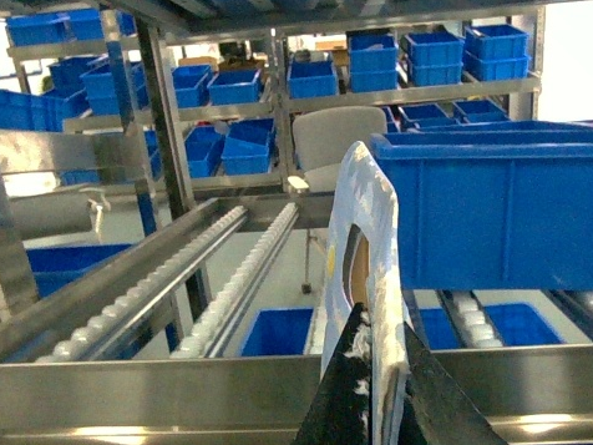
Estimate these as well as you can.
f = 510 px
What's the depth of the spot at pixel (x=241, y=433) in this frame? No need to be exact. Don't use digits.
Fifty-one centimetres

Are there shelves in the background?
Yes, there are shelves.

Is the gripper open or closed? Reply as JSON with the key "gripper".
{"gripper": "closed"}

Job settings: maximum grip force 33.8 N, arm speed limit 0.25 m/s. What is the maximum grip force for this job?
The maximum grip force is 33.8 N.

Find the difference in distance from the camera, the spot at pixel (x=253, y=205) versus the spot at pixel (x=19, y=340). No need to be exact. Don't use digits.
Seventy-six centimetres

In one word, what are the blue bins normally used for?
Storage

